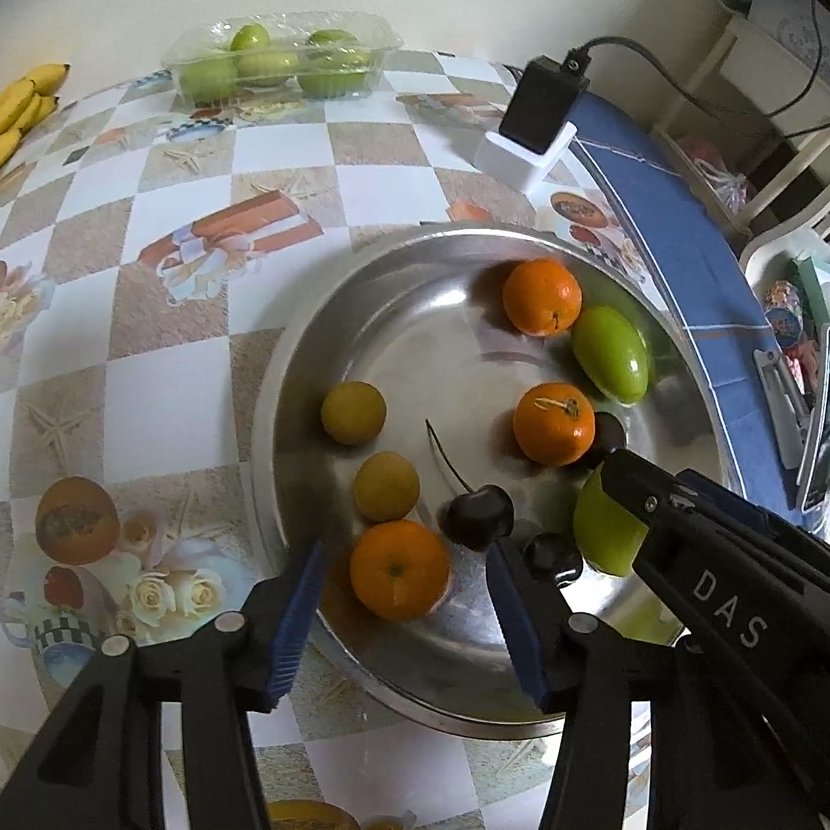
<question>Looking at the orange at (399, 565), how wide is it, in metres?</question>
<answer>~0.036 m</answer>
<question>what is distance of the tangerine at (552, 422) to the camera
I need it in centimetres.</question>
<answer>~15.5 cm</answer>
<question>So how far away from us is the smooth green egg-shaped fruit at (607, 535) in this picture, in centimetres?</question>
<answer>~14.7 cm</answer>
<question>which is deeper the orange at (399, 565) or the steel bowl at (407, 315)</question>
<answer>The steel bowl</answer>
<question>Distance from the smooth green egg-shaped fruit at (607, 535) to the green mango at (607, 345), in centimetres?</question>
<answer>~9.1 cm</answer>
